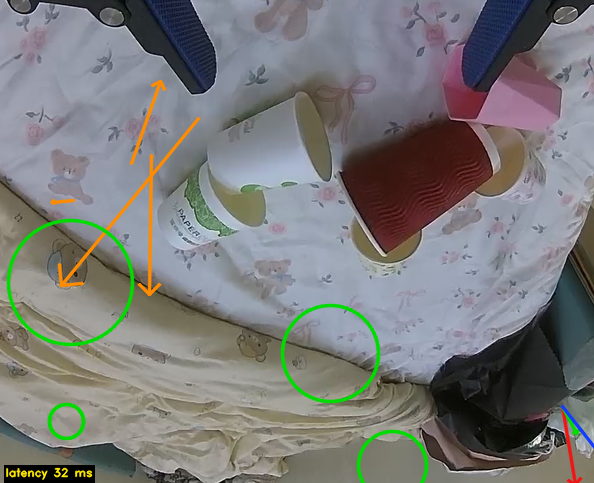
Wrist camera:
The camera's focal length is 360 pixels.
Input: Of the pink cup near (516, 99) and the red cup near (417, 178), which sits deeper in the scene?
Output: The red cup.
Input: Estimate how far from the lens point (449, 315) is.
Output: 569 mm.
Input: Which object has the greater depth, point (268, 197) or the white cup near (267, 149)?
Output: Point (268, 197).
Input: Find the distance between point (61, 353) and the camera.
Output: 476 mm.
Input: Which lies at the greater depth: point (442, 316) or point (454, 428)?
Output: Point (454, 428).
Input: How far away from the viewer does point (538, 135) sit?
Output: 297 mm.
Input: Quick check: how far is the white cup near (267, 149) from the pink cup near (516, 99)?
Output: 187 mm.
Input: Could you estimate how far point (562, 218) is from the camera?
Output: 385 mm.
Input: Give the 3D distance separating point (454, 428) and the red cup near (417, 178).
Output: 1109 mm.
